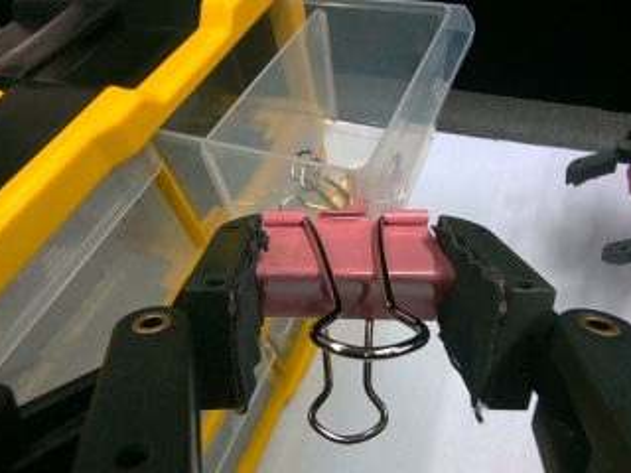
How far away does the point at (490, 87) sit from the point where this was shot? 55.2 in
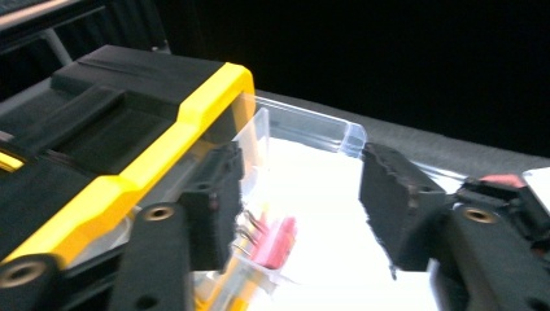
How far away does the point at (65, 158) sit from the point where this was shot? 6.3 in
